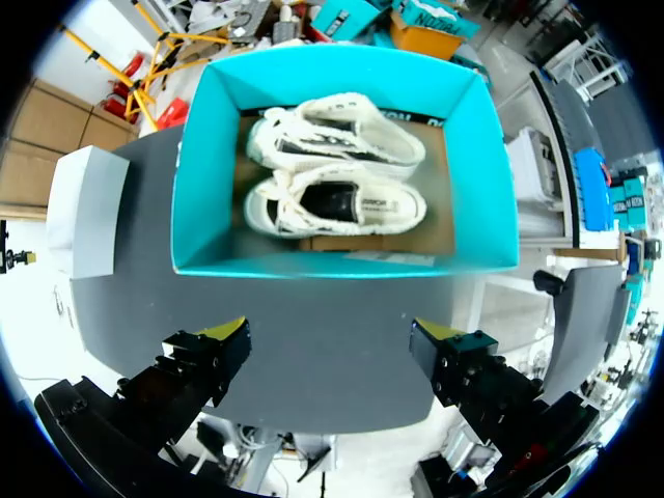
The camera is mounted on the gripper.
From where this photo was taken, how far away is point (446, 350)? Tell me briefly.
The distance from the camera to point (446, 350) is 3.0 inches.
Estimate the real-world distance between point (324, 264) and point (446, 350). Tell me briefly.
The real-world distance between point (324, 264) and point (446, 350) is approximately 6.9 inches.
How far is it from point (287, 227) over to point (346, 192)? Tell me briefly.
Going straight from point (287, 227) to point (346, 192) covers 3.5 inches.
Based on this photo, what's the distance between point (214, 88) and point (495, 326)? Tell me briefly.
The distance separating point (214, 88) and point (495, 326) is roughly 26.7 inches.
